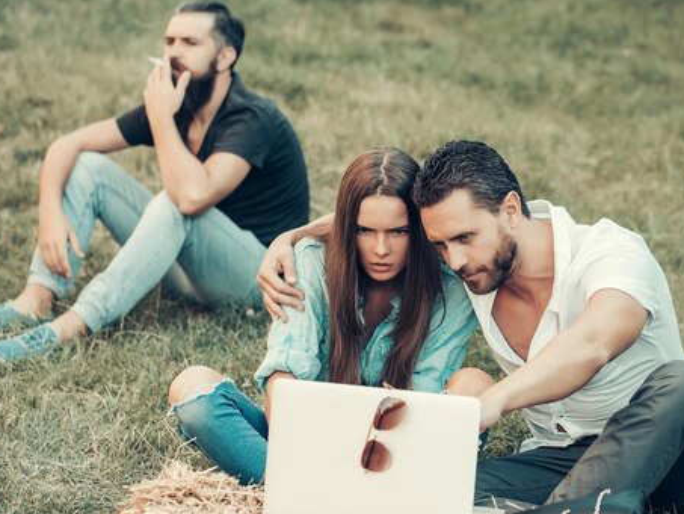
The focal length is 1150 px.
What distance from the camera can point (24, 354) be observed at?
5266mm

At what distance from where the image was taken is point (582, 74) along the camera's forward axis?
9.53m

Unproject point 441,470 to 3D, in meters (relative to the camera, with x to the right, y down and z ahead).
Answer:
(0.28, 0.60, 3.26)

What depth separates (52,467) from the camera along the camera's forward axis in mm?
4511

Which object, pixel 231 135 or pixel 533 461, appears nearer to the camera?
pixel 533 461

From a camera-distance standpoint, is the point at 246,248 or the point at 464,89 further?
the point at 464,89

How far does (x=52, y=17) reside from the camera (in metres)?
9.93

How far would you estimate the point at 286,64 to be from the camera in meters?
9.40

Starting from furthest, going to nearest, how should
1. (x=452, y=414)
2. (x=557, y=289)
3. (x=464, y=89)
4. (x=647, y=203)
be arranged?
(x=464, y=89) → (x=647, y=203) → (x=557, y=289) → (x=452, y=414)

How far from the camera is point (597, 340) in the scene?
11.8 ft

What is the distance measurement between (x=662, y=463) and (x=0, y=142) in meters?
5.65

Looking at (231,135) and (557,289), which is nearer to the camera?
(557,289)

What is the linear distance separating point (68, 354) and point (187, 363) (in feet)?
1.77

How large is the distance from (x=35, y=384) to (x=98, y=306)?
0.54 meters

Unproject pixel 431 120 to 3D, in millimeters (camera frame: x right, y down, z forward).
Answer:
(644, -987, 8323)

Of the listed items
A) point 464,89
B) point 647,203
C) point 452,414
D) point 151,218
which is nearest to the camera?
point 452,414

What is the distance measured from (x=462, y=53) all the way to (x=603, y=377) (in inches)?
250

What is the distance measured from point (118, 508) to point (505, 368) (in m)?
1.53

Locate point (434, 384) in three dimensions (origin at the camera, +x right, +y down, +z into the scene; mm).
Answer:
(343, 475, 4290)

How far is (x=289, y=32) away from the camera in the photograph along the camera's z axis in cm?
1000

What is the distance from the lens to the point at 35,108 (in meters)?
8.40

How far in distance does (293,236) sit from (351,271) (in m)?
0.39

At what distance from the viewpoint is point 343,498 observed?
10.9ft
